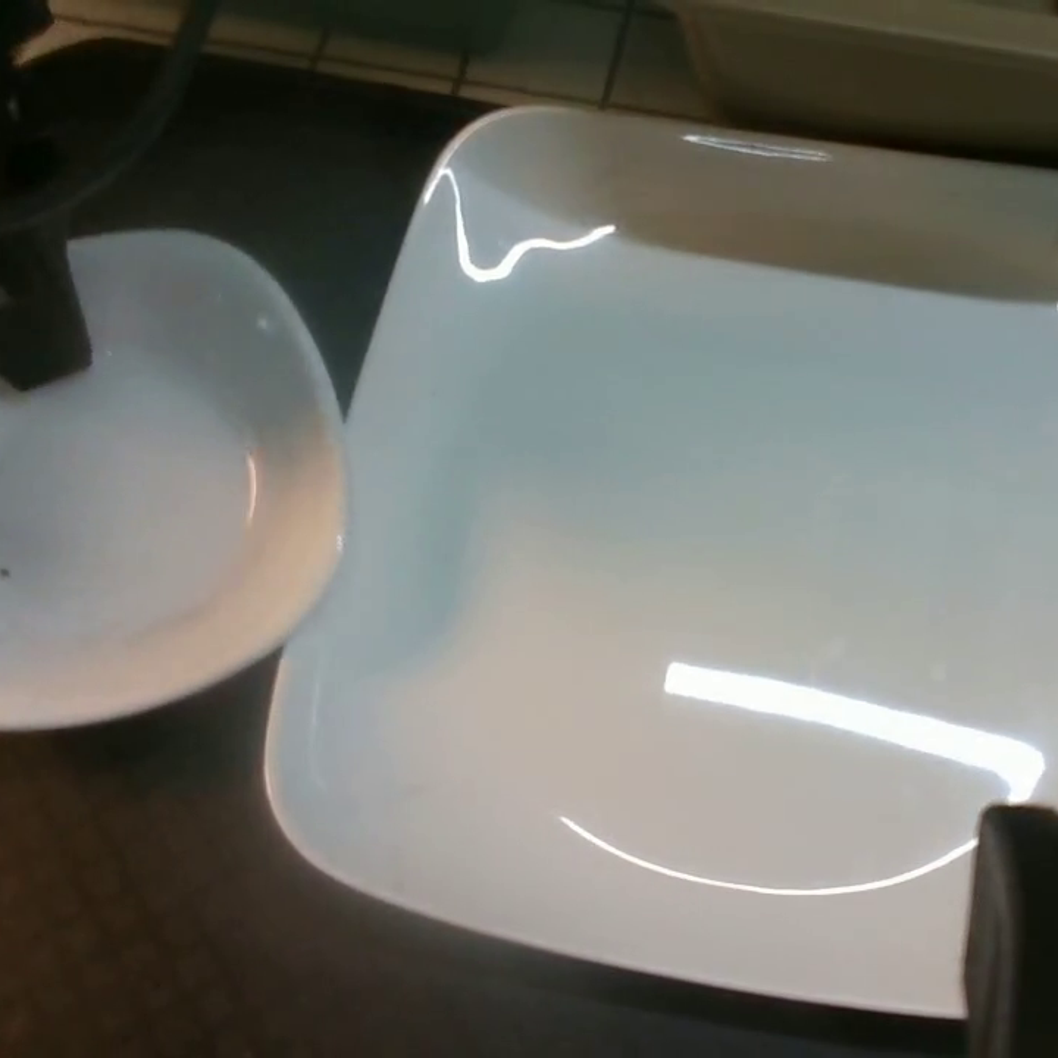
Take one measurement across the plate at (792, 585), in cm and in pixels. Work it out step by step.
True span ≈ 23.4 cm
Edges: (730, 987), (842, 147)
Span in pixels = √((842 - 730)² + (987 - 147)²) = 847 px
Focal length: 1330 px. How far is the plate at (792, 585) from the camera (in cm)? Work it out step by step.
Depth = focal length × true span / span in pixels = 1330 × 23.4 / 847 = 36.7 cm
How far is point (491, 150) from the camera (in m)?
0.389
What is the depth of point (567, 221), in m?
0.400
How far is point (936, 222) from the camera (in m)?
0.392
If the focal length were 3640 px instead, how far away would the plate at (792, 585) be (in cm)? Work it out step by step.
Depth = focal length × true span / span in pixels = 3640 × 23.4 / 847 = 100.6 cm
